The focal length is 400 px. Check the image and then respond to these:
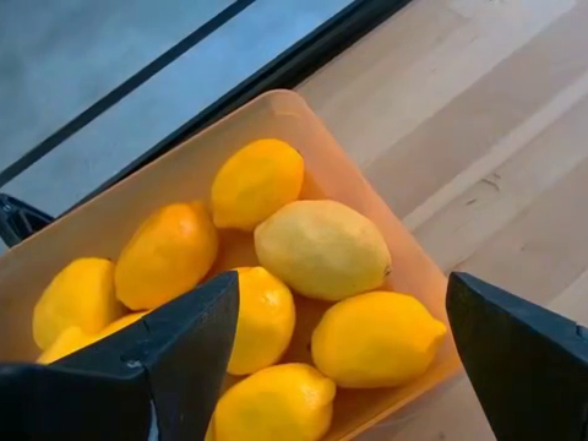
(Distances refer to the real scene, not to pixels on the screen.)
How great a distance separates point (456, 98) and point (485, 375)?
0.838 ft

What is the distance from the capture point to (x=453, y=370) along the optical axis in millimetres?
217

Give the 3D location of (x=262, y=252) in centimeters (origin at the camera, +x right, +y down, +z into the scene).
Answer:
(-1.8, 1.9, 23.1)

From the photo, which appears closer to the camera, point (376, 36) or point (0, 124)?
point (376, 36)

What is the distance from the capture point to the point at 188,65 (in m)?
1.600

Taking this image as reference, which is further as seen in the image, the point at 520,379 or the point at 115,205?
the point at 115,205

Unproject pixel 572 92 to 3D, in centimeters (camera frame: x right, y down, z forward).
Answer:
(19.8, -9.1, 27.7)

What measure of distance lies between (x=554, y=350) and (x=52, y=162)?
5.812ft

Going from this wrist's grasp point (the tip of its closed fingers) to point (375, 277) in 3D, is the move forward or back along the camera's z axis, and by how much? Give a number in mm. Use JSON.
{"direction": "forward", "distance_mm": 104}

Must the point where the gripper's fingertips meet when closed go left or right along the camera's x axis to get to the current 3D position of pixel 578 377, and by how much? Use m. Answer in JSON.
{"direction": "right", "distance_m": 0.033}

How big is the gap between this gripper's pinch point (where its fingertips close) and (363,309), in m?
0.102

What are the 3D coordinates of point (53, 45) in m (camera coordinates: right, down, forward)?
(-1.098, -0.797, 1.819)

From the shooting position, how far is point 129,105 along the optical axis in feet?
5.147

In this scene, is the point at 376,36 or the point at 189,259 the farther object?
the point at 376,36

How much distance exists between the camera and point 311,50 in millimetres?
323

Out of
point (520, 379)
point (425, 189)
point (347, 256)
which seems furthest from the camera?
point (425, 189)

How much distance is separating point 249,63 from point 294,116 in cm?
140.8

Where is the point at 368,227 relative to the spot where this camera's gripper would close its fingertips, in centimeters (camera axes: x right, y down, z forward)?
(2.9, -1.7, 10.6)

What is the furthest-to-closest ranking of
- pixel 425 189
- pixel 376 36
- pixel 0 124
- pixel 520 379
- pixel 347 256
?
pixel 0 124
pixel 376 36
pixel 425 189
pixel 347 256
pixel 520 379

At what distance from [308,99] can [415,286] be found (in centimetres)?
17.4

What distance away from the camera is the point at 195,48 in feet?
5.359

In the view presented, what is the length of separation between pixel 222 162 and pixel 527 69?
23.6 centimetres

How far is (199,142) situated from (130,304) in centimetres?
10.8

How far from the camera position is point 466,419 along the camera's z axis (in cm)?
21.3

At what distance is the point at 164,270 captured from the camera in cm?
23.9

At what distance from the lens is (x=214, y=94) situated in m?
1.501

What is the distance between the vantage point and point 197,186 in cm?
26.3
